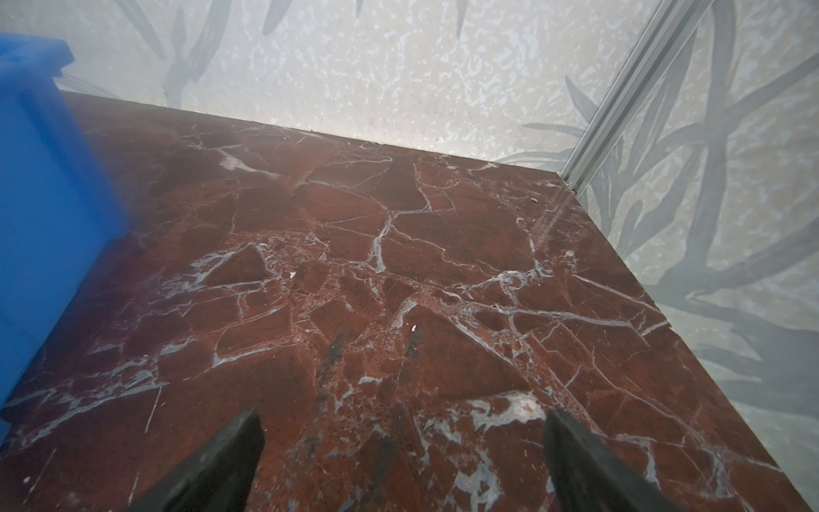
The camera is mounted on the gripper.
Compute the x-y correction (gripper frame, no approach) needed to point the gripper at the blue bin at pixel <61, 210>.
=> In the gripper's frame, pointing the fingers straight at the blue bin at pixel <61, 210> calls for a shift of 20.3 centimetres to the left and 3.3 centimetres up.
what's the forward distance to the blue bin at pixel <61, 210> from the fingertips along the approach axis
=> 10.8 centimetres or so.
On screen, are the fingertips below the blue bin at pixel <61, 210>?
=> Yes.
